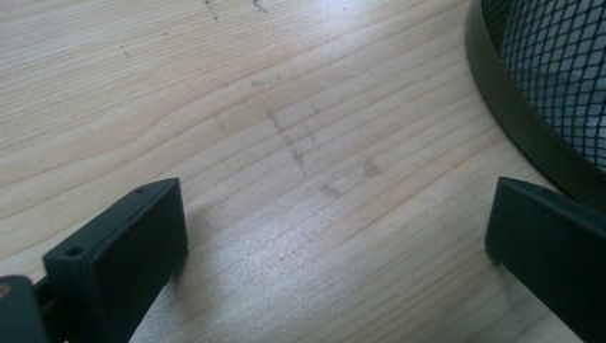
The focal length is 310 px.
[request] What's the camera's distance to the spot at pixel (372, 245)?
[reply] 11 cm
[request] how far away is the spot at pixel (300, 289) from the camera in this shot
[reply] 10 cm
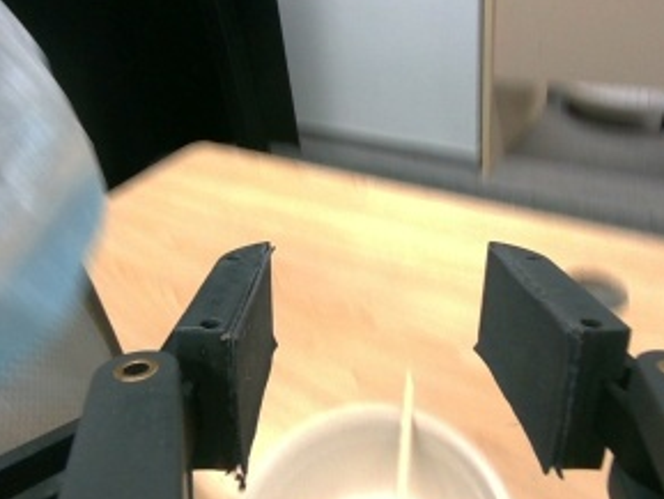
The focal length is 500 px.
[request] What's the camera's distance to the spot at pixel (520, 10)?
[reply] 133 cm
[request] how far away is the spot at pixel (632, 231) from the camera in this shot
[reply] 133 cm
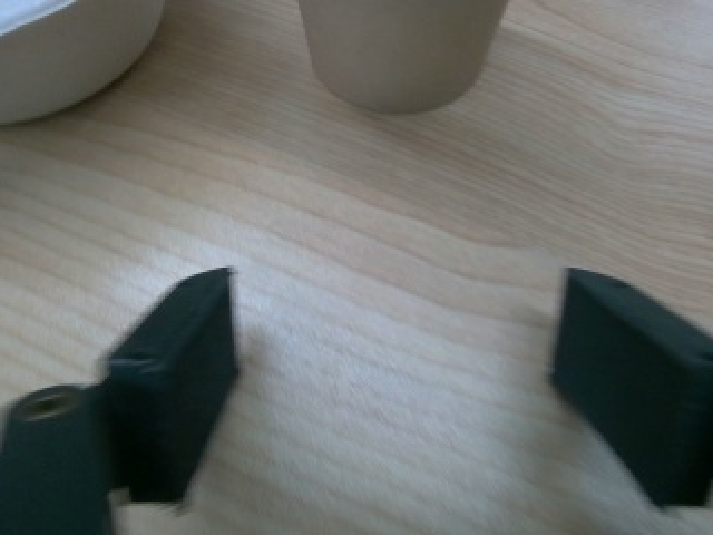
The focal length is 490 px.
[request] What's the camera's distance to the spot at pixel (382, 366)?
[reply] 11 cm
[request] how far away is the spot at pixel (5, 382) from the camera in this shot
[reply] 11 cm
